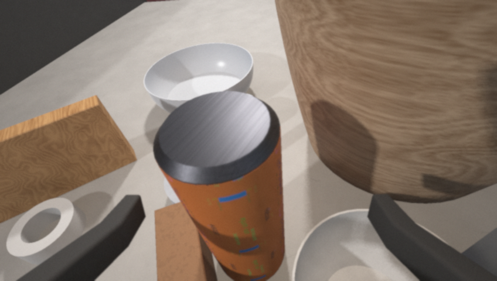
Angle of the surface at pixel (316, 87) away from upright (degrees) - 12 deg
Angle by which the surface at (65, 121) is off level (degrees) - 89 deg
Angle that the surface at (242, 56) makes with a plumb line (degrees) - 9 deg
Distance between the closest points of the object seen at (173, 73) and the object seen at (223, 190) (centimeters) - 13 cm
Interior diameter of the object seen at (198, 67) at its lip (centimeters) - 14 cm
